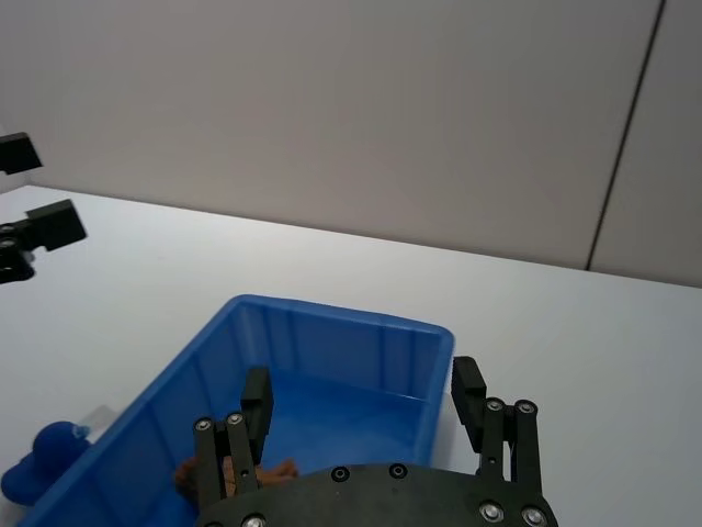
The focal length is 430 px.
Prompt: Relative to the camera, is point <208, 157> farther off than point <122, 511>?
Response: yep

Prompt: Looking at this photo, would you say point <671, 406> is nearer to the camera than point <69, 197>?
Response: yep

Prompt: Please tell me the depth of point <417, 257> as seen from the camera. Use millimetres.
Response: 535 mm.

Prompt: Can you tell how far point <67, 242> is from the camera in millimetres?
Response: The depth is 198 mm.

Prompt: depth of point <49, 459>
Use millimetres.
Response: Maybe 283 mm.

Prompt: If you measured straight from point <69, 197> to point <49, 459> with a ruler, what would you get in millimetres?
Response: Close to 603 mm.

